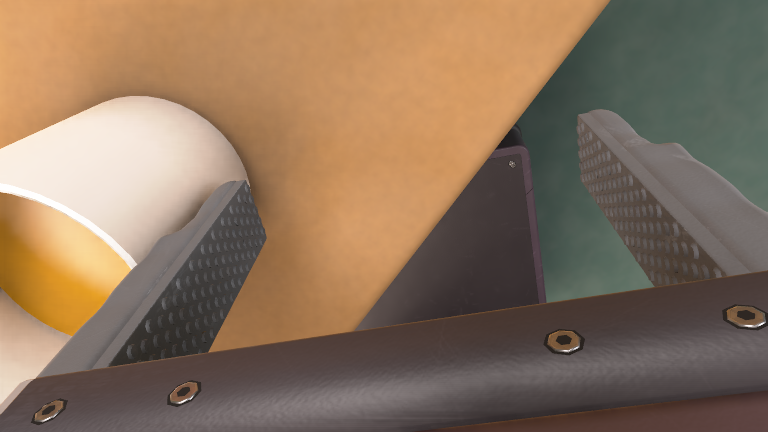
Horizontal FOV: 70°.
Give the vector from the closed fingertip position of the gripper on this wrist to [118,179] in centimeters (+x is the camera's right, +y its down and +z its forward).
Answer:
(-8.6, 0.2, -2.8)

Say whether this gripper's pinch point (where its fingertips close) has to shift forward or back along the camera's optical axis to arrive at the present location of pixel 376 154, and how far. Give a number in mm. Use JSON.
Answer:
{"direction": "forward", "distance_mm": 42}

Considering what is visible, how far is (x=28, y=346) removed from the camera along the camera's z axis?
7.57 inches

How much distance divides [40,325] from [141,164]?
82 mm

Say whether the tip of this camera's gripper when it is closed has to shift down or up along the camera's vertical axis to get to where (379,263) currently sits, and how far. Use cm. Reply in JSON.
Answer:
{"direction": "down", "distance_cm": 3.4}

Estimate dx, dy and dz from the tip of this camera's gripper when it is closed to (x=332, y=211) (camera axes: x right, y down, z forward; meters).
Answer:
(-0.032, 0.010, 0.055)

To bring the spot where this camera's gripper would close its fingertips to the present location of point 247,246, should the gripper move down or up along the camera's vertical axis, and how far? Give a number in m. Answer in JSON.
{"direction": "down", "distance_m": 0.022}

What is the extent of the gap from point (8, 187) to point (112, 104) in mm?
79

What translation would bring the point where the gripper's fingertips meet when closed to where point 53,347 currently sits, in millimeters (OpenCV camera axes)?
(-129, 60, 12)

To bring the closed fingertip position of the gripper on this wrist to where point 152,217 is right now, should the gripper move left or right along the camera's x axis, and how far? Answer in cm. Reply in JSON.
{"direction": "left", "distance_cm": 7.6}

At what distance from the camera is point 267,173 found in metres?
0.233

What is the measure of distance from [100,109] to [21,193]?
0.073m

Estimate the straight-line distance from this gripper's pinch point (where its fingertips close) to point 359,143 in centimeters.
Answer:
4.8

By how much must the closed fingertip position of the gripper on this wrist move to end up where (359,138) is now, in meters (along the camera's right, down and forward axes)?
(-0.019, -0.020, 0.039)

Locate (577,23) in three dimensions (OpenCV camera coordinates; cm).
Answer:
(7.1, -7.1, 20.0)

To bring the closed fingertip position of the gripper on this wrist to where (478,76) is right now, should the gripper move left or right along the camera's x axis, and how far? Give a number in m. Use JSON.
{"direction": "right", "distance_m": 0.027}

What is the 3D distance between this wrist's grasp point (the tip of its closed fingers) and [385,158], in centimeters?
4.5

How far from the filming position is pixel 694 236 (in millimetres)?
99

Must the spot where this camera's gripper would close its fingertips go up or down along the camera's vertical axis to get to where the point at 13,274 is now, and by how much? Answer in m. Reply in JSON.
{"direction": "down", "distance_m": 0.033}

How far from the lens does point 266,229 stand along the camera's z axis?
24.6 cm
